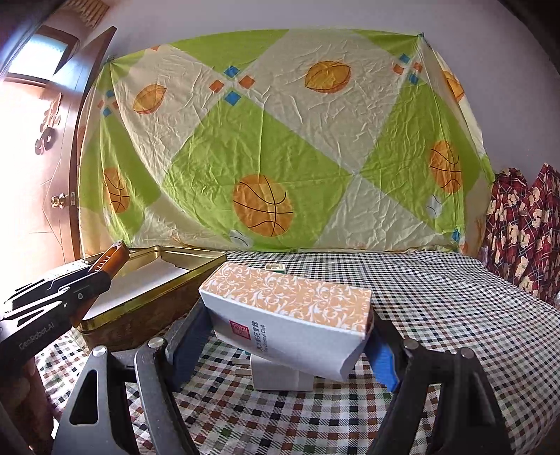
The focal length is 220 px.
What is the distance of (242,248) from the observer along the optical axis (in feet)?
1.96

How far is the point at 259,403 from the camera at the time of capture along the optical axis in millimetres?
120

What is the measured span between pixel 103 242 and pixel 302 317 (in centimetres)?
87.8

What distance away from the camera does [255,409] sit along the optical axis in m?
0.11

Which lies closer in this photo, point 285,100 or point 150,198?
point 285,100

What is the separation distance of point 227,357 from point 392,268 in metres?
0.39

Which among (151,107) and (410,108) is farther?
(151,107)

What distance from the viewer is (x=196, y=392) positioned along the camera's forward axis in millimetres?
125

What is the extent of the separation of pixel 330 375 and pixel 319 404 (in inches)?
2.70

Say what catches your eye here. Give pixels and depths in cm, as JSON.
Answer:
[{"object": "patterned box", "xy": [290, 315], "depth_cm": 7.9}]

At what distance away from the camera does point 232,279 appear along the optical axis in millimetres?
100

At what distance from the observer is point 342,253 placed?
0.56 metres

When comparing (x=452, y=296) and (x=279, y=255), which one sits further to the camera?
(x=279, y=255)

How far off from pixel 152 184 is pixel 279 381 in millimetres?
650

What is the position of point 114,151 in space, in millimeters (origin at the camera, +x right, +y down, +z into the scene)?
(-569, -272, 554)

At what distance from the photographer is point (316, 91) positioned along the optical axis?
1.653ft

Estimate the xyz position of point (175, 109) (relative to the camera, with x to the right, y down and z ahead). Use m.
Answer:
(-0.313, -0.360, 0.528)

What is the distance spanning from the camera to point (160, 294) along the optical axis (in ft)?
0.70
